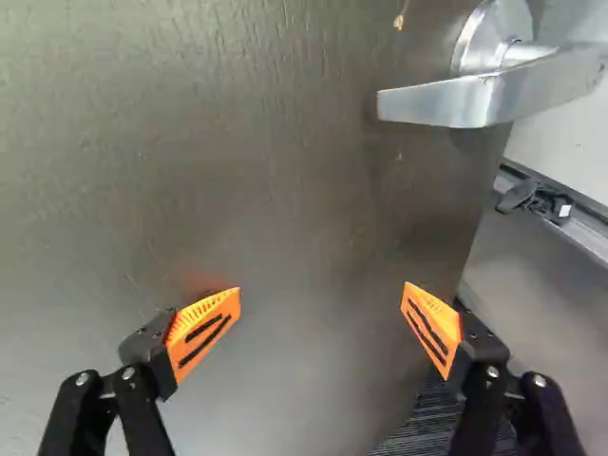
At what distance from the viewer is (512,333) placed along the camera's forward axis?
2.751ft

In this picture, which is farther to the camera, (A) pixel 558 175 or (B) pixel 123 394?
(A) pixel 558 175

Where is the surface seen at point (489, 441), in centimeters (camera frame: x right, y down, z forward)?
(6.3, 7.2, 7.7)

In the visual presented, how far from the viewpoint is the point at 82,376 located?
98 millimetres

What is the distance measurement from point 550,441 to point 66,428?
0.175 meters

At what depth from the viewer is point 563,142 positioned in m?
0.518

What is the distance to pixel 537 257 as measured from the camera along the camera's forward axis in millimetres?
760

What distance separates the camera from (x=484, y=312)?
960mm

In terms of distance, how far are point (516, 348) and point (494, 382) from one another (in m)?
1.039

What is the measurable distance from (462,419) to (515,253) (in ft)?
3.400

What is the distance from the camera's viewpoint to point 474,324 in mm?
123

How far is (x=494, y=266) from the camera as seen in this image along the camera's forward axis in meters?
0.928

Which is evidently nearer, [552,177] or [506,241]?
[552,177]

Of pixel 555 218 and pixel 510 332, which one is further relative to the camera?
pixel 510 332

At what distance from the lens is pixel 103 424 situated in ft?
0.318

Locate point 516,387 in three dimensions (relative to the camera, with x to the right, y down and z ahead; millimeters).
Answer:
(93, 68, 101)

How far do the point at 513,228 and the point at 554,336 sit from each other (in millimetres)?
383
